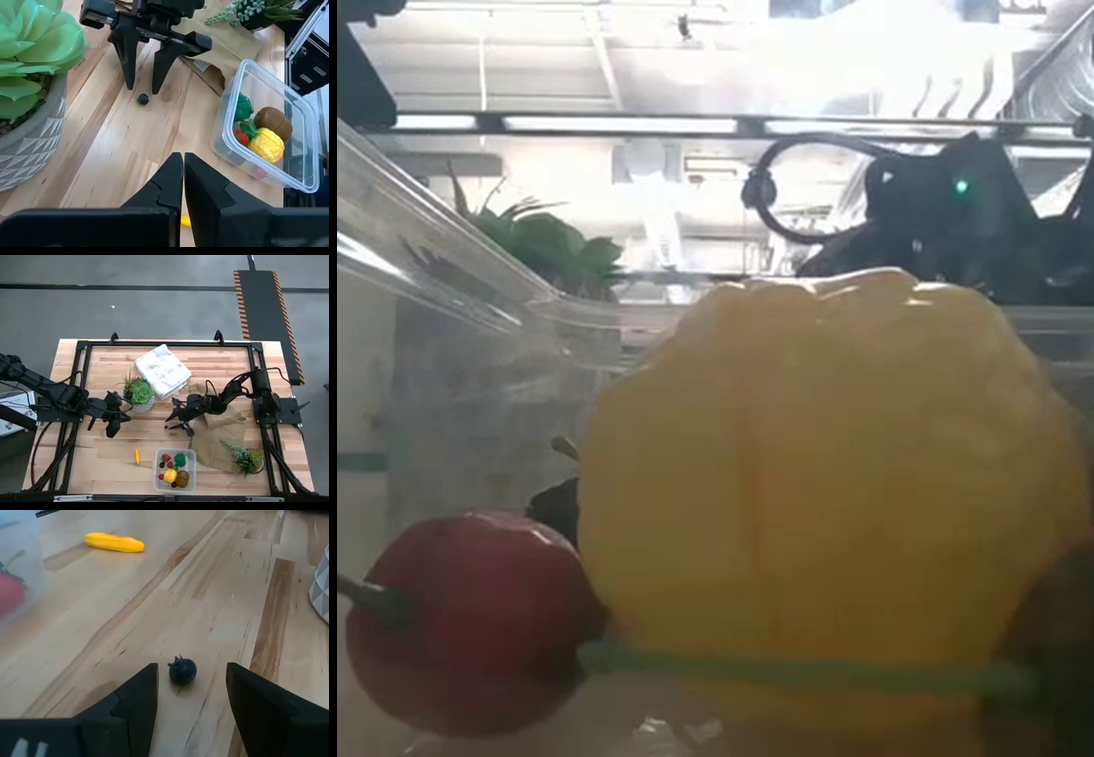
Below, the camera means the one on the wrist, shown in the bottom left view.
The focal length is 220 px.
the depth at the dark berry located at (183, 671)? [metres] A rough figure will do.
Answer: 0.12m
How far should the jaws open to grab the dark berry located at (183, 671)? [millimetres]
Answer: 14mm
